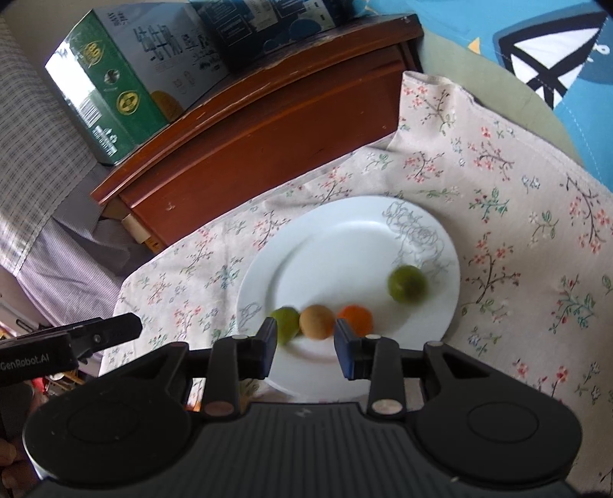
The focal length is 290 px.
Is the spot at (368, 174) located more distant from the camera compared to the spot at (402, 221)? Yes or no?
yes
How far into the scene is the spot at (174, 150), counting from the camera, in mm?
322 mm
Is the spot at (122, 300) nearer the camera than the spot at (320, 79), or is it the reverse?
the spot at (320, 79)
